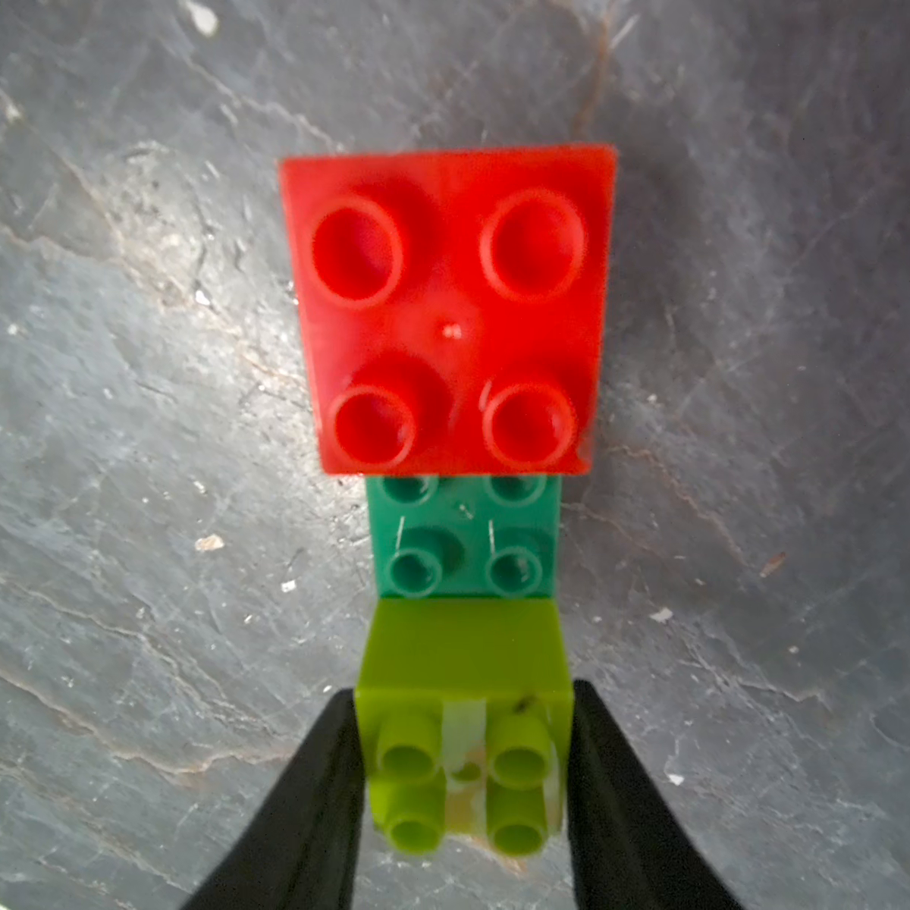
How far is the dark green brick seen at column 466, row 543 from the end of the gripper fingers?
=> 3.6 cm
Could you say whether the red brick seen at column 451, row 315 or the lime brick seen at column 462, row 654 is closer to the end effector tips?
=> the lime brick
